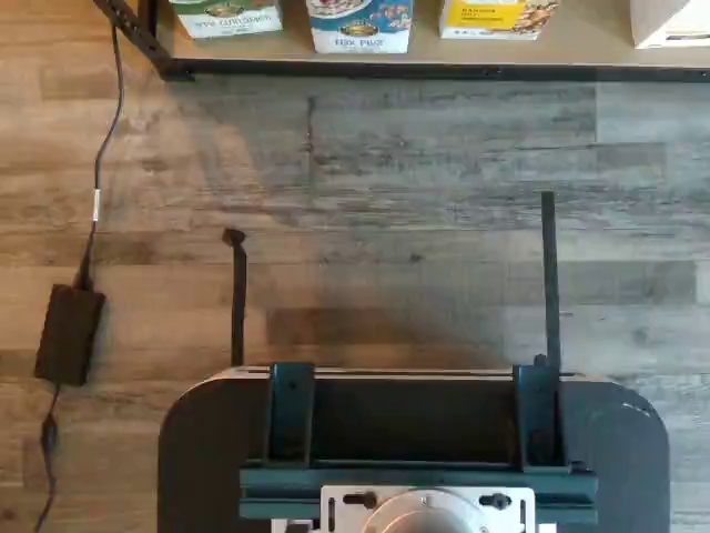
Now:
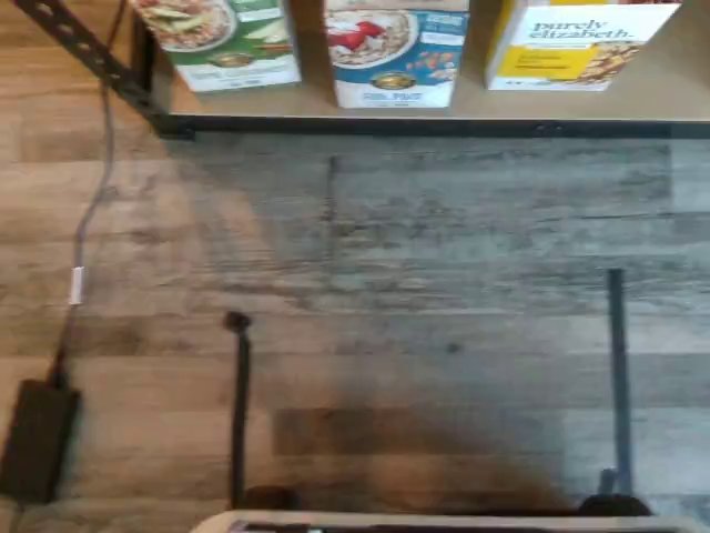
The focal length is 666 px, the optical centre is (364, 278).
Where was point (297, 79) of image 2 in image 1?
[280, 27]
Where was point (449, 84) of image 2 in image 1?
[406, 33]
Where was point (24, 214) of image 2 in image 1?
[49, 146]
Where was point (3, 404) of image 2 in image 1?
[38, 307]
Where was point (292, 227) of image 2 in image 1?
[278, 156]
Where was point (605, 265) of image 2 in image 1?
[539, 189]
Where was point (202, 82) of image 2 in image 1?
[200, 30]
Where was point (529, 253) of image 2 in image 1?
[478, 179]
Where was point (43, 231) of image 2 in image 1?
[66, 160]
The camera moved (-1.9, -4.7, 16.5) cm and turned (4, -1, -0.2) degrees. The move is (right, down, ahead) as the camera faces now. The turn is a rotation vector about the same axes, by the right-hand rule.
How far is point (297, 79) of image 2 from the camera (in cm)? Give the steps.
Same point in image 1: (280, 27)
Lens distortion: small
With the camera's turn undone = (280, 27) rotated by (-4, 1, 0.2) degrees = (294, 79)
Shift in x = 294 − 297 = -3 px, too small to triangulate
Depth by eye ≈ 76.2 cm
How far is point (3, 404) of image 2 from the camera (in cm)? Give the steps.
Same point in image 1: (38, 307)
Lens distortion: small
With the camera's turn undone = (38, 307) rotated by (-4, 1, 0.2) degrees = (50, 352)
Shift in y = 352 − 404 = -52 px
Pixels from centre = 352 − 278 = 74 px
Depth = (focal length × move down − pixels from centre × move ahead) ÷ shift = (666 × (-4.7) − 74 × 16.5) ÷ (-52) = (-3130.2 − 1221) ÷ (-52) = -4351.2 ÷ (-52) = 83.7 cm
